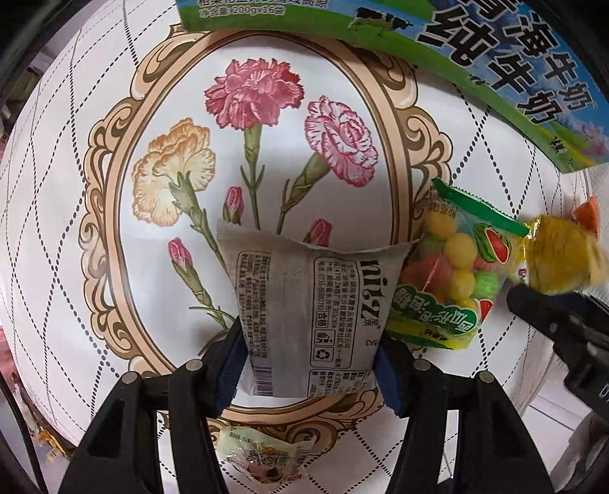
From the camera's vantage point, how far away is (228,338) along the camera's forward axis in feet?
0.312

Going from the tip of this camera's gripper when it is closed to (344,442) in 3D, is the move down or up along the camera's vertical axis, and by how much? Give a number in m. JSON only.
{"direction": "down", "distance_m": 0.103}

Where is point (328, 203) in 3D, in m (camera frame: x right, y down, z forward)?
(0.009, -0.025, 0.105)

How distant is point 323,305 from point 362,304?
0.054 ft

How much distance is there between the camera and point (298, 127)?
0.314ft

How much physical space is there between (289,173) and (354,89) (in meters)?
0.059

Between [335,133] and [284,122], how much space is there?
2.4 cm

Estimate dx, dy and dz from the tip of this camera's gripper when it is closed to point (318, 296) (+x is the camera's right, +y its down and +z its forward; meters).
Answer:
(0.004, -0.019, -0.036)

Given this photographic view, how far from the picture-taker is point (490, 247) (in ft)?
0.299

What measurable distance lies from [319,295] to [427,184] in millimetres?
81

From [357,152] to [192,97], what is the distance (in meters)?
0.089

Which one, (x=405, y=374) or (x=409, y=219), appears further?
(x=409, y=219)

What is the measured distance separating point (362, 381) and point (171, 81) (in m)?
0.188

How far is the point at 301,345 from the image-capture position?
97 millimetres

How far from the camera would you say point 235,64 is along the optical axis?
0.278 feet

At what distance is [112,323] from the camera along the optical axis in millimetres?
94

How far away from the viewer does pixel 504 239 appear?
91 millimetres

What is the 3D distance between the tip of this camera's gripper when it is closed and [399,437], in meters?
0.133

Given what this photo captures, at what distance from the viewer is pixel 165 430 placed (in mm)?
115

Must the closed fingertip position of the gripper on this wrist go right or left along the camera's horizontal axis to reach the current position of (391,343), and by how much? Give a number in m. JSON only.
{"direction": "right", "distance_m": 0.037}

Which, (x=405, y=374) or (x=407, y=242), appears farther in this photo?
(x=407, y=242)

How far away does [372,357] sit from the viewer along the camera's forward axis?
0.318 ft

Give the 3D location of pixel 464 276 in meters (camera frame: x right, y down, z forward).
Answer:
(0.076, 0.009, 0.095)

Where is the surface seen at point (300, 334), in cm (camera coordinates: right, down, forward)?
(-0.4, 3.3, 9.6)
